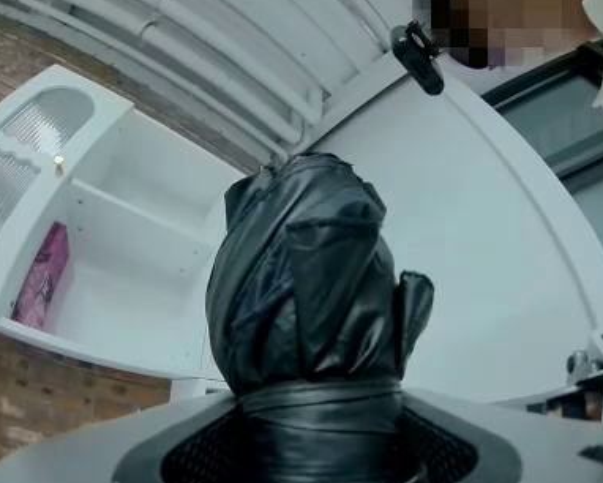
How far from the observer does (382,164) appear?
1047 millimetres

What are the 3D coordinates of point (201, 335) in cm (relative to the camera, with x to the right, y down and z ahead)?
(-23.1, 21.0, 49.9)

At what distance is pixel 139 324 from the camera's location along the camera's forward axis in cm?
60.5

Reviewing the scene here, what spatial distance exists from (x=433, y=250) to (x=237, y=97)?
47.30 inches

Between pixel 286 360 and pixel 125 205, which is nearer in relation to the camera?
pixel 286 360

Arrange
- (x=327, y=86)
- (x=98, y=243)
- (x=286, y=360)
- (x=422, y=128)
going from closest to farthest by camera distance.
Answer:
(x=286, y=360), (x=98, y=243), (x=422, y=128), (x=327, y=86)

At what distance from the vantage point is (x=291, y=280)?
8.1cm

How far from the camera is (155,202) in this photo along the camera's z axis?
0.823 metres

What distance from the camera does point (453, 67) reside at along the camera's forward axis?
1.042 meters

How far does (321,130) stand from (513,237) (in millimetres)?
1335

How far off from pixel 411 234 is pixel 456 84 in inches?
31.31

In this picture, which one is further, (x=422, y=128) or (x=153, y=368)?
(x=422, y=128)

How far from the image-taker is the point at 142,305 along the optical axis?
2.092ft

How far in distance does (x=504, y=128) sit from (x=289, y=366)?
1.007 meters

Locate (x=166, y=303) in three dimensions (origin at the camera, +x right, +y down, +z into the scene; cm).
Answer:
(-43.2, 19.1, 69.1)

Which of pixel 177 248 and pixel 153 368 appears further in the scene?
pixel 177 248

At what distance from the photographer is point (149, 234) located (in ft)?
1.902

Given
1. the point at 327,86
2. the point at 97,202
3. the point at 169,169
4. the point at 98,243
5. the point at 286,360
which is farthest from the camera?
the point at 327,86

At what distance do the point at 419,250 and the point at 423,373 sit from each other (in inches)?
15.21

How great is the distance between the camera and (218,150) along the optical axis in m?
1.320

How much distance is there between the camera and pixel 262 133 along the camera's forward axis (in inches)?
54.04

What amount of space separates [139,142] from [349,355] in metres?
0.914

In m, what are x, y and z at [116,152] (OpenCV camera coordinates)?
(-0.631, -0.315, 0.691)
